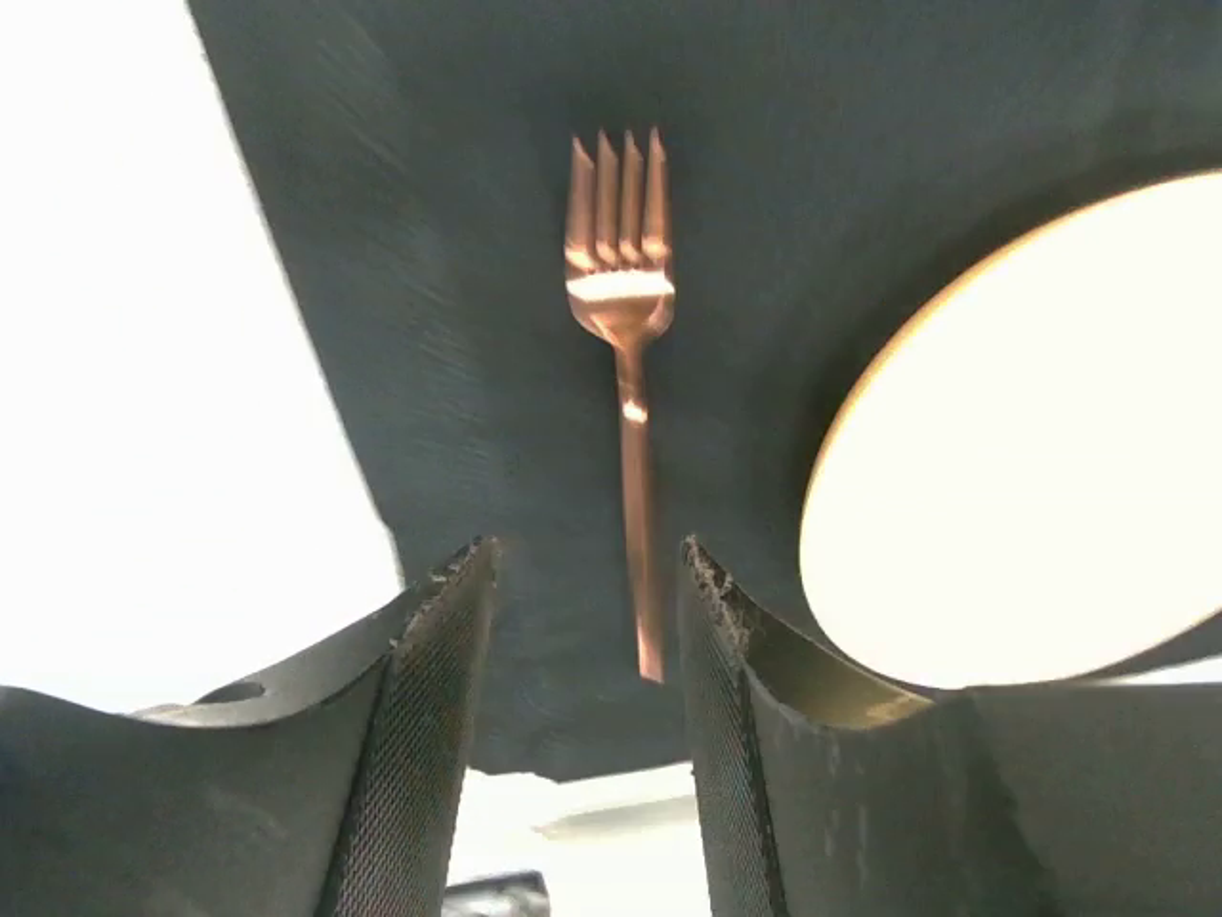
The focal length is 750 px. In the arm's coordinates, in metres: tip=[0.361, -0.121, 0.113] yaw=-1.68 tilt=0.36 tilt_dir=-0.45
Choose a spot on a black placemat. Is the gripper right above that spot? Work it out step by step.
Black placemat: at (442, 230)
Going straight down, the gripper lands at: (554, 360)
Offset right in the picture ≈ -0.030 m
Offset up in the picture ≈ 0.040 m
Picture right, in the arm's axes = (cos(yaw), sin(yaw)) = (cos(-1.68), sin(-1.68)) = (-0.109, -0.994)
Picture up, in the arm's axes = (-sin(yaw), cos(yaw)) = (0.994, -0.109)
Move = offset right · picture right + offset up · picture up = -0.030 · (-0.109, -0.994) + 0.040 · (0.994, -0.109) = (0.043, 0.025) m
New position = tip + move = (0.361, -0.121) + (0.043, 0.025) = (0.404, -0.096) m
Length of the move = √(0.043² + 0.025²) = 0.050 m
Lined up (within 0.02 m)? 0.050 ≥ 0.02, so no
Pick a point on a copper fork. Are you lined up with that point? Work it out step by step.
Copper fork: at (621, 383)
Going straight down, the gripper lands at: (554, 360)
Offset right in the picture ≈ 0.021 m
Offset up in the picture ≈ -0.006 m
Picture right, in the arm's axes = (cos(yaw), sin(yaw)) = (cos(-1.68), sin(-1.68)) = (-0.109, -0.994)
Picture up, in the arm's axes = (-sin(yaw), cos(yaw)) = (0.994, -0.109)
Move = offset right · picture right + offset up · picture up = 0.021 · (-0.109, -0.994) + (-0.006) · (0.994, -0.109) = (-0.008, -0.020) m
New position = tip + move = (0.361, -0.121) + (-0.008, -0.020) = (0.353, -0.141) m
Length of the move = √((-0.008)² + (-0.020)²) = 0.022 m
Lined up (within 0.02 m)? 0.022 ≥ 0.02, so no
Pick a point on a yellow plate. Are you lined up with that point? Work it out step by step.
Yellow plate: at (1032, 461)
Going straight down, the gripper lands at: (554, 360)
Offset right in the picture ≈ 0.169 m
Offset up in the picture ≈ -0.044 m
Picture right, in the arm's axes = (cos(yaw), sin(yaw)) = (cos(-1.68), sin(-1.68)) = (-0.109, -0.994)
Picture up, in the arm's axes = (-sin(yaw), cos(yaw)) = (0.994, -0.109)
Move = offset right · picture right + offset up · picture up = 0.169 · (-0.109, -0.994) + (-0.044) · (0.994, -0.109) = (-0.062, -0.163) m
New position = tip + move = (0.361, -0.121) + (-0.062, -0.163) = (0.299, -0.284) m
Length of the move = √((-0.062)² + (-0.163)²) = 0.174 m
Lined up (within 0.02 m)? 0.174 ≥ 0.02, so no
